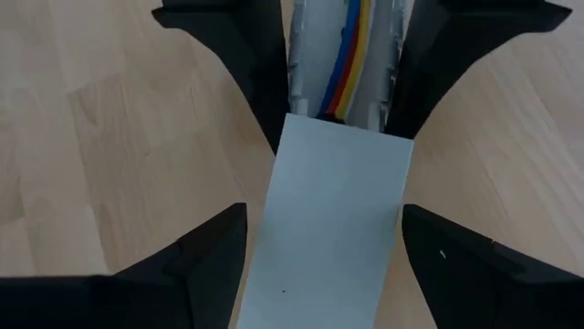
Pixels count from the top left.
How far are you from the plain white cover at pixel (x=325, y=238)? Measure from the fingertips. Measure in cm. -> About 0.8 centimeters
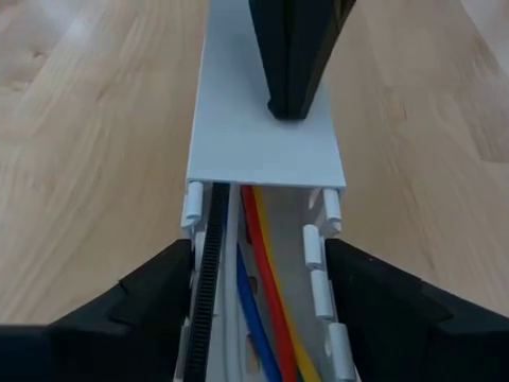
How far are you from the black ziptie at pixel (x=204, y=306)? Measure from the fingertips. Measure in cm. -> About 2.7 centimeters
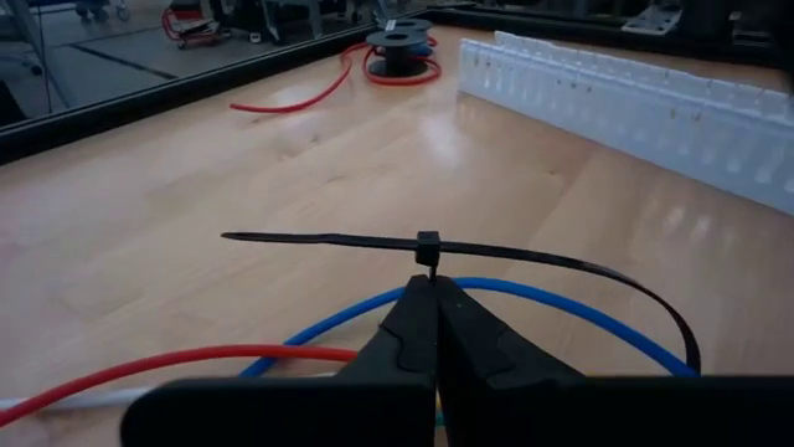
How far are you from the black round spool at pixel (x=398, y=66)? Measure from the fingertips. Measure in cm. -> About 38.1 centimeters
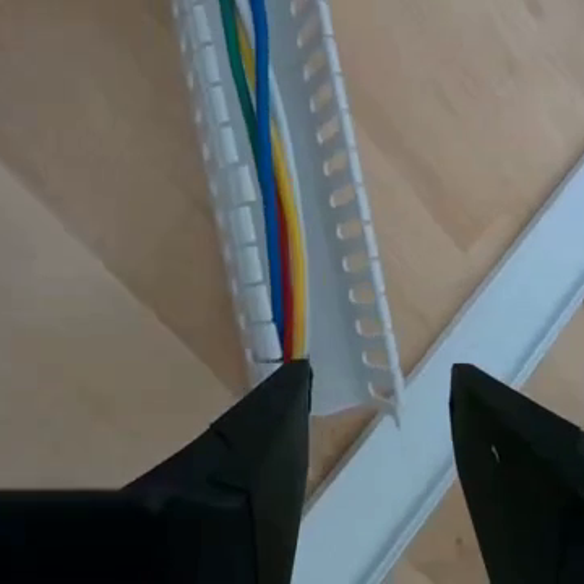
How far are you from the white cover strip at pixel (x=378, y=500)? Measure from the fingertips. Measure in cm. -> About 16.2 centimeters
